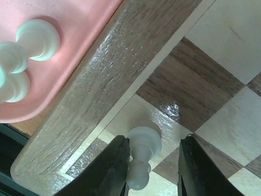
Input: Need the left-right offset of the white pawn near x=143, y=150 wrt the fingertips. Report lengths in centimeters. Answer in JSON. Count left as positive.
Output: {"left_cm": 0.5}
